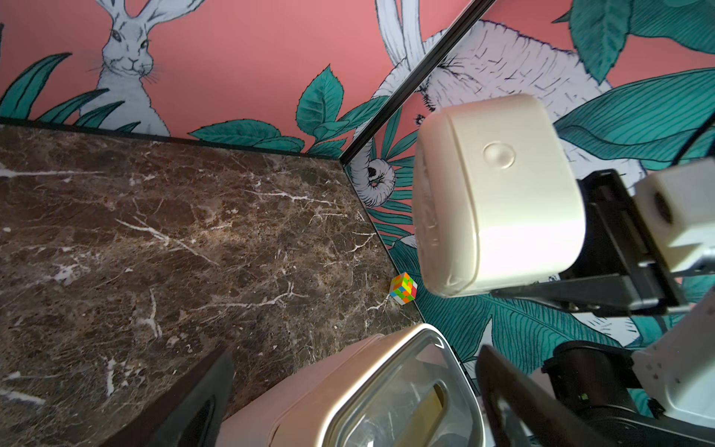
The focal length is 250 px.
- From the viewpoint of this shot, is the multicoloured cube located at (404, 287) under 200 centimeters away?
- Yes.
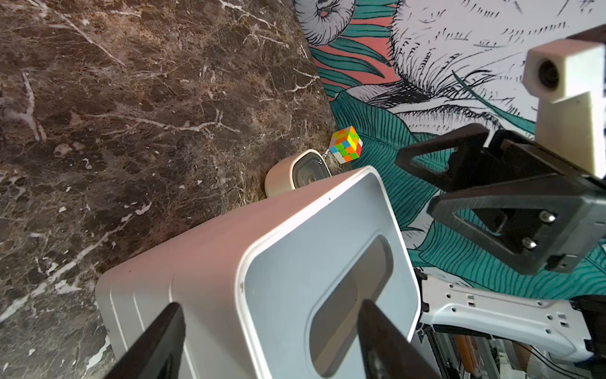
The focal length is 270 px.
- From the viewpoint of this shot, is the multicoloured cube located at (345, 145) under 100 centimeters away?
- Yes.
